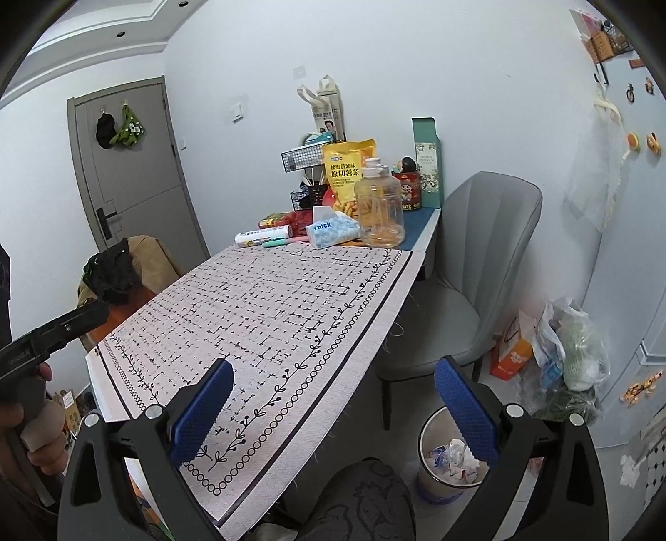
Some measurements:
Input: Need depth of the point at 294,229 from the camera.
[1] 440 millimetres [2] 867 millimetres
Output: [2] 867 millimetres
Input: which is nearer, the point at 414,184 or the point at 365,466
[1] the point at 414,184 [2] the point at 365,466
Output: [2] the point at 365,466
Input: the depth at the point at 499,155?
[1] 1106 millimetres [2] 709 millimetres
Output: [2] 709 millimetres
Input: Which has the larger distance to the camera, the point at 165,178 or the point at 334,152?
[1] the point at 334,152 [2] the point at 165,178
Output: [2] the point at 165,178
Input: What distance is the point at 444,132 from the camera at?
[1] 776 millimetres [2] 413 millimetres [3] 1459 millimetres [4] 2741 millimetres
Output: [1] 776 millimetres
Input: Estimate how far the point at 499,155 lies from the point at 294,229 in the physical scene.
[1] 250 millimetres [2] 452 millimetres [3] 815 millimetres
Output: [3] 815 millimetres
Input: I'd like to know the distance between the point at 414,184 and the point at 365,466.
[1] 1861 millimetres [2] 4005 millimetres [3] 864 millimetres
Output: [3] 864 millimetres
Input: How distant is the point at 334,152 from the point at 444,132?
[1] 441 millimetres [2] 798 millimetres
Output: [1] 441 millimetres
